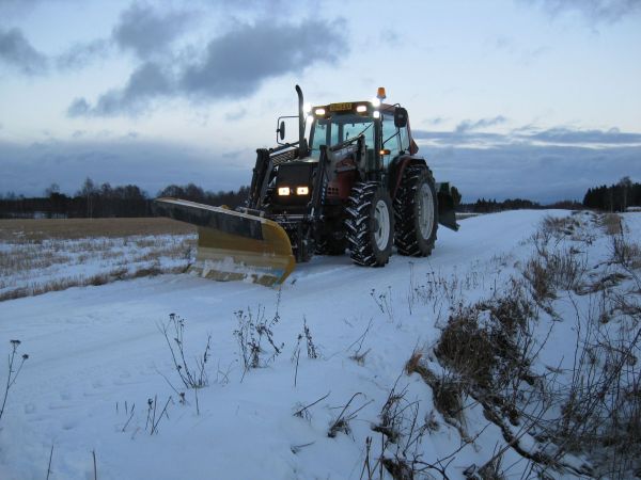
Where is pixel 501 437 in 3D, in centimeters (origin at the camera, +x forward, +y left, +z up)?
(360, -121, -132)

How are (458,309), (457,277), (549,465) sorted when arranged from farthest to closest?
(457,277), (458,309), (549,465)

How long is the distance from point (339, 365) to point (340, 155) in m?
5.23

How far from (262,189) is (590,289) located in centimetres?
492

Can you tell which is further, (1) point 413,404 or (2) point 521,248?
(2) point 521,248

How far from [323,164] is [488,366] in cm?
435

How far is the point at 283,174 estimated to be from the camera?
855 cm

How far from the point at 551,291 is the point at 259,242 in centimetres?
377

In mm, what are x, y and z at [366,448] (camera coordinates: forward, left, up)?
(2852, -246, -1104)

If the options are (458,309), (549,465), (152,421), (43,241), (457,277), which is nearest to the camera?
(152,421)

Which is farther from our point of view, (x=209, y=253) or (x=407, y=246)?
(x=407, y=246)

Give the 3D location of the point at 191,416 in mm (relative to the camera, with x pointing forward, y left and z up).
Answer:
(2840, 678, -931)

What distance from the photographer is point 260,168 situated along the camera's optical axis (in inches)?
345

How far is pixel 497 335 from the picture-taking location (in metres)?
4.89

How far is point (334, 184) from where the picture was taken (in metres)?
8.67

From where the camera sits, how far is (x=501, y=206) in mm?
47531

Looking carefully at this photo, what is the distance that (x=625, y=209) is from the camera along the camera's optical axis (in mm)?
36094

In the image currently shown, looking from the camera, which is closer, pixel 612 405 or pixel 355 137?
pixel 612 405

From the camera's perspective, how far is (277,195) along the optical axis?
8.61 metres

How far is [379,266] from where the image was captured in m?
8.63

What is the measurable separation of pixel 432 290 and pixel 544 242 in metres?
5.45

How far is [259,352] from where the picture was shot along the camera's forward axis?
393cm

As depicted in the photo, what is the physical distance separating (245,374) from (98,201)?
7620 centimetres
